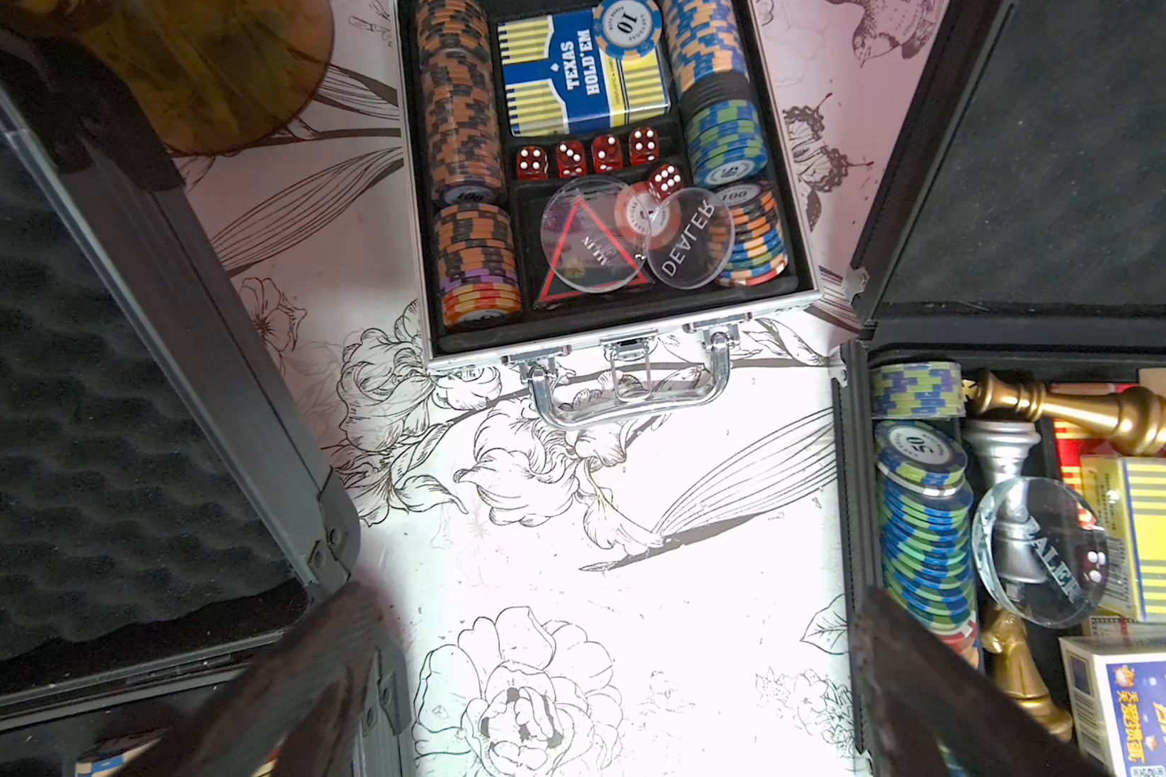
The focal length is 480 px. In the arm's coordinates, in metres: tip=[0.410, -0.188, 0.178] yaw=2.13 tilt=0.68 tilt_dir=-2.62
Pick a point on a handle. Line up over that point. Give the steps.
Handle: at (658, 400)
Going straight down, the gripper lands at: (606, 511)
Offset right in the image ≈ 0.028 m
Offset up in the image ≈ 0.054 m
Image right, in the arm's axes = (cos(yaw), sin(yaw)) = (cos(2.13), sin(2.13)) = (-0.531, 0.848)
Image up, in the arm's axes = (-sin(yaw), cos(yaw)) = (-0.848, -0.531)
Move = offset right * image right + offset up * image up = 0.028 * (-0.531, 0.848) + 0.054 * (-0.848, -0.531) = (-0.061, -0.005) m
New position = tip + move = (0.410, -0.188) + (-0.061, -0.005) = (0.349, -0.193) m
Distance to move = sqrt((-0.061)^2 + (-0.005)^2) = 0.061 m
Already lined up (within 0.02 m)? 0.061 >= 0.02, so no
